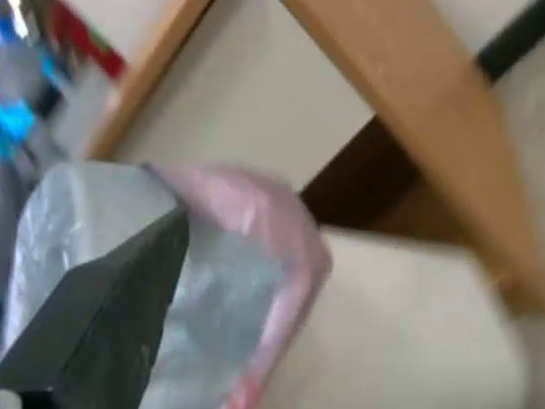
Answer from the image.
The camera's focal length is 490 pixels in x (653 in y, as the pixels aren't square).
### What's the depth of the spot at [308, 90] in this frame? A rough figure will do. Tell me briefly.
Somewhere near 0.44 m.

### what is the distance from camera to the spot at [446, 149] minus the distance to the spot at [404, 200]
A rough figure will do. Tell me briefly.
I'd say -0.24 m.

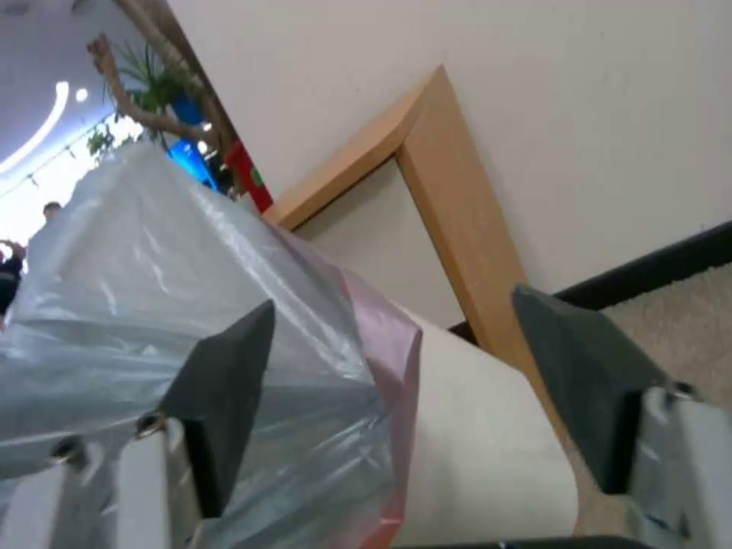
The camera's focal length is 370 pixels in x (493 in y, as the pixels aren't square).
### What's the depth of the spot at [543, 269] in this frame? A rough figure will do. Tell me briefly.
Somewhere near 0.73 m.

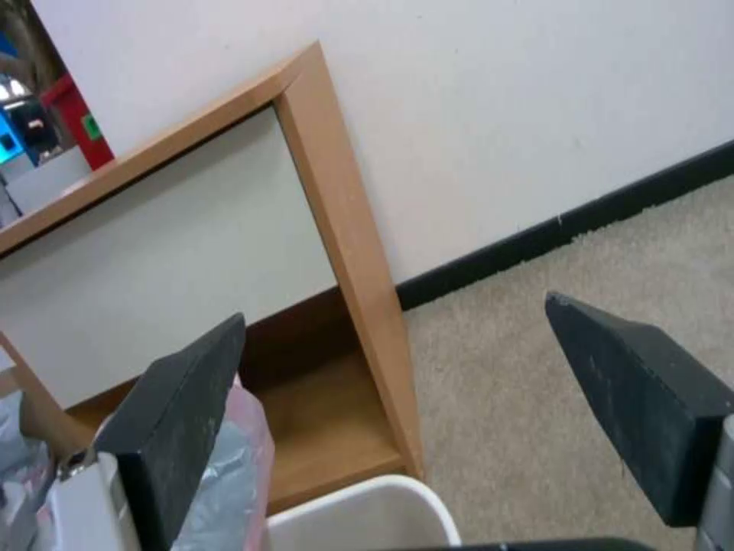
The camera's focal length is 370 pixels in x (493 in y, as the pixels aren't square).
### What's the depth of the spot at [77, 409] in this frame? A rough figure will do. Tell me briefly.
Somewhere near 0.47 m.

